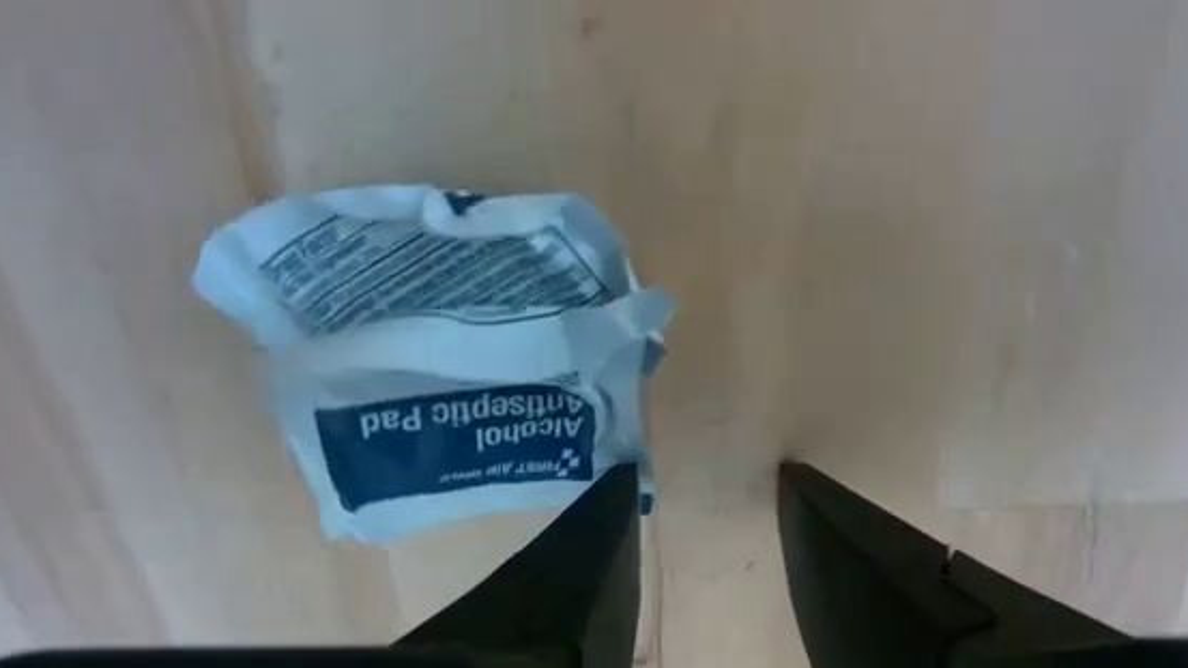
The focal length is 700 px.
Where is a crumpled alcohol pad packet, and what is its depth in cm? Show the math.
Location: (439, 355)
Endpoints: (269, 375), (664, 329)
Size in pixels = √((664 − 269)² + (375 − 329)²) = 398 px
True size ≈ 5.1 cm
Distance = focal length × true size / size in pixels = 700 × 5.1 / 398 = 9.0 cm
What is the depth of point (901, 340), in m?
0.098
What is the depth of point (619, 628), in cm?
8.0
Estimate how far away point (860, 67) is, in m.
0.083
